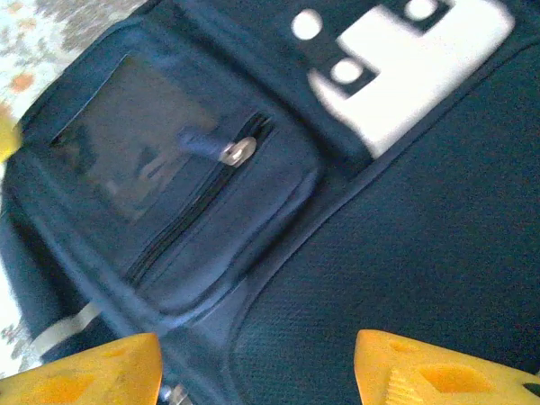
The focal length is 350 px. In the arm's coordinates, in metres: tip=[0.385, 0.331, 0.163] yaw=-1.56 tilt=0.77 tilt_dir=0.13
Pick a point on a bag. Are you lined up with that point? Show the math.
Bag: pixel (397, 227)
Going straight down, the gripper lands at: (272, 344)
Error right in the image: about 0.056 m
Error up in the image: about 0.047 m
Image right, in the arm's axes = (cos(yaw), sin(yaw)) = (cos(-1.56), sin(-1.56)) = (0.011, -1.000)
Image up, in the arm's axes = (-sin(yaw), cos(yaw)) = (1.000, 0.011)
Move = error right * image right + error up * image up = 0.056 * (0.011, -1.000) + 0.047 * (1.000, 0.011) = (0.048, -0.055) m
Target = tip + move = (0.385, 0.331) + (0.048, -0.055) = (0.433, 0.276) m
Distance to move = sqrt(0.048^2 + (-0.055)^2) = 0.073 m
Lined up (within 0.02 m)? 0.073 >= 0.02, so no
